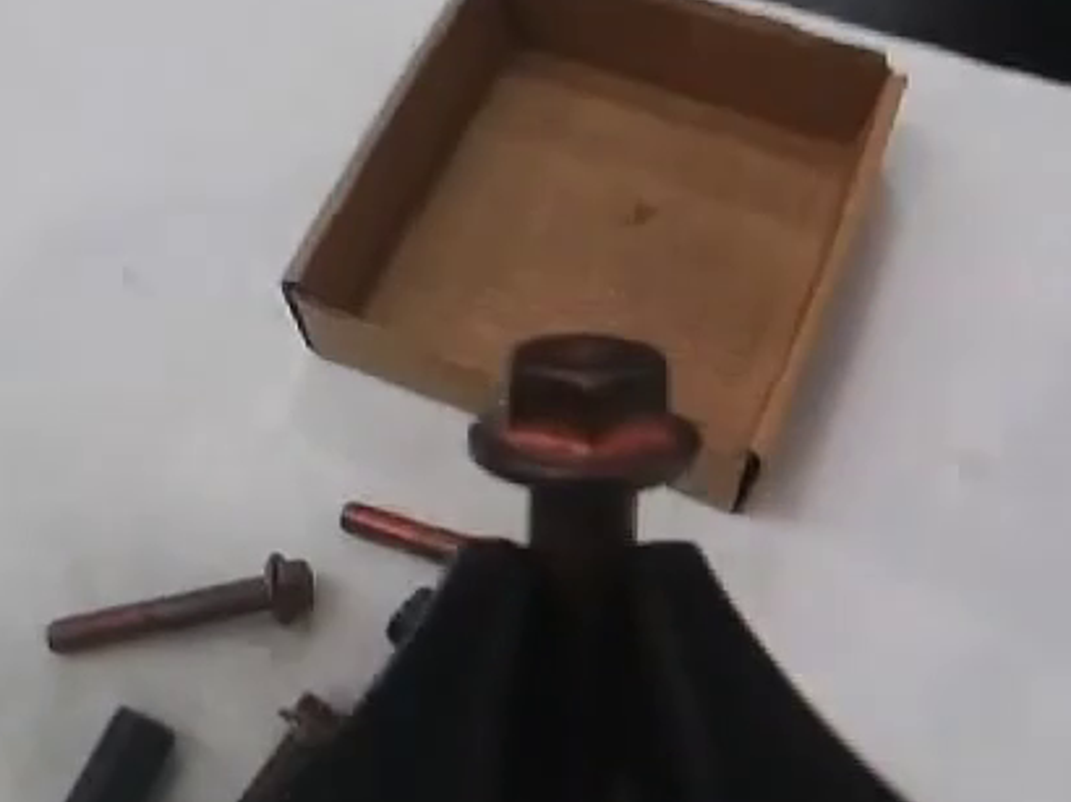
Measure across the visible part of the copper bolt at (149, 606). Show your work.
Actual span ≈ 7.3 cm
Edge pixels: (55, 620), (311, 584)
Span in the image = √((311 − 55)² + (620 − 584)²) = 259 px
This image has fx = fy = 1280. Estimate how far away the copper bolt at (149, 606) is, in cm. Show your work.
Depth = focal length × actual span ÷ span in the image = 1280 × 7.3 ÷ 259 = 36.1 cm
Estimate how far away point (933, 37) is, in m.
0.482
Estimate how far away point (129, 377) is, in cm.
40.6
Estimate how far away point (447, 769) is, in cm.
7.9
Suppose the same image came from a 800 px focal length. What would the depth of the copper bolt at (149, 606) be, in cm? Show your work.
Depth = focal length × actual span ÷ span in the image = 800 × 7.3 ÷ 259 = 22.5 cm
